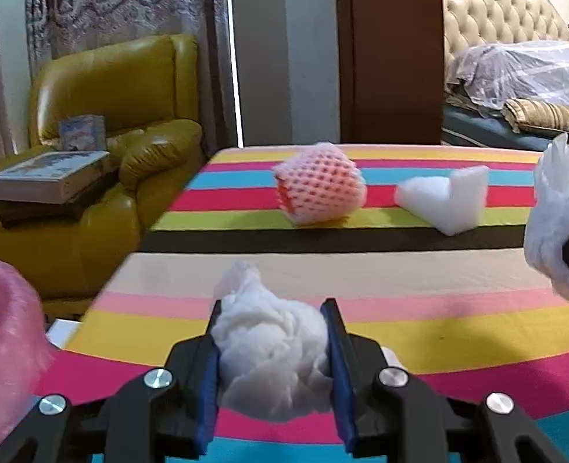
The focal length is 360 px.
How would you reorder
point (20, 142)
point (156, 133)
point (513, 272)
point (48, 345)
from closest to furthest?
1. point (48, 345)
2. point (513, 272)
3. point (156, 133)
4. point (20, 142)

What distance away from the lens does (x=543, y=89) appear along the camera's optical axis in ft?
4.979

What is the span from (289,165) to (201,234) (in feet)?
0.388

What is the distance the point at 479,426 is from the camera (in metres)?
0.063

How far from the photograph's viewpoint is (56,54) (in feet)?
5.255

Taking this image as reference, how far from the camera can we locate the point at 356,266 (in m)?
0.304

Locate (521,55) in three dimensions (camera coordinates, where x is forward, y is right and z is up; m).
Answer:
(1.545, 1.369, 0.998)

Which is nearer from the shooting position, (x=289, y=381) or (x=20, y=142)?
(x=289, y=381)

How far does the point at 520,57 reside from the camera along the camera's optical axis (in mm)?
1545

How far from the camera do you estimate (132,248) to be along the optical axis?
989 mm

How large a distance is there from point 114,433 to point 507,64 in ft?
7.158

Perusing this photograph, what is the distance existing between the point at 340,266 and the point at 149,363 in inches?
6.88

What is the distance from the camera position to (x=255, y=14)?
5.074 feet

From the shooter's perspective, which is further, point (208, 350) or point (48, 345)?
point (48, 345)

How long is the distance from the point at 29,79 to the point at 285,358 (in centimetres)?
216.5

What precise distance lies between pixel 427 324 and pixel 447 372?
4.6 cm

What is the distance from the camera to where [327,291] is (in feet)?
0.915

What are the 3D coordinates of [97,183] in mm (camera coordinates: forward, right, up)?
(1141, -661, 167)

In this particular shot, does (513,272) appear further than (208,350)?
Yes

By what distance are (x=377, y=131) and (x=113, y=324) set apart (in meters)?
0.821

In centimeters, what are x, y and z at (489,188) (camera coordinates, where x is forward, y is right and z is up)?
(43.3, 28.1, 5.7)

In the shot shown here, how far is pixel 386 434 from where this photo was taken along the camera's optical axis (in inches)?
2.57

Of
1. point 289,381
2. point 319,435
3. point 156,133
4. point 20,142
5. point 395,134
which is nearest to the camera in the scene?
point 289,381
